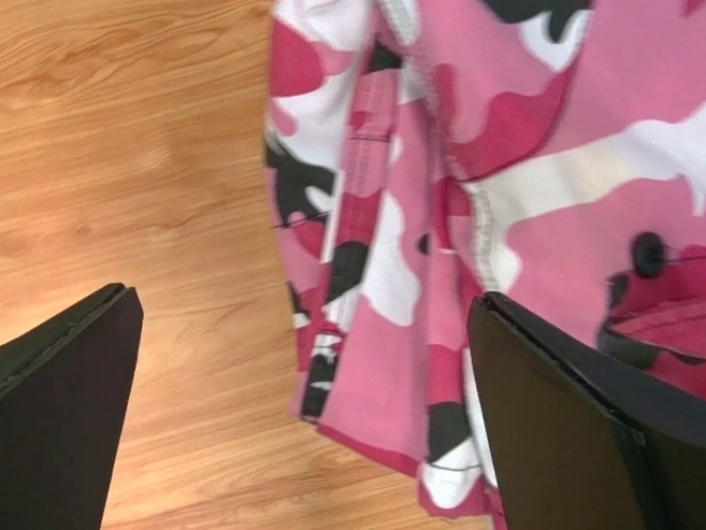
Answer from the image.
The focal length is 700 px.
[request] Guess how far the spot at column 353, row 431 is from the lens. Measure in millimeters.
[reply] 335 millimeters
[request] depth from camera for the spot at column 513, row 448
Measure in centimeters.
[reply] 12.1 centimeters
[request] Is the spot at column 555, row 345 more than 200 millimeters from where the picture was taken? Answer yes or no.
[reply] No
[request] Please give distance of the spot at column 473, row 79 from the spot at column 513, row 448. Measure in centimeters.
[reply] 18.4 centimeters
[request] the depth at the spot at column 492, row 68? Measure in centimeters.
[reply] 27.4 centimeters
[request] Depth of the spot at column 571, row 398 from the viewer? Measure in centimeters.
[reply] 9.5 centimeters
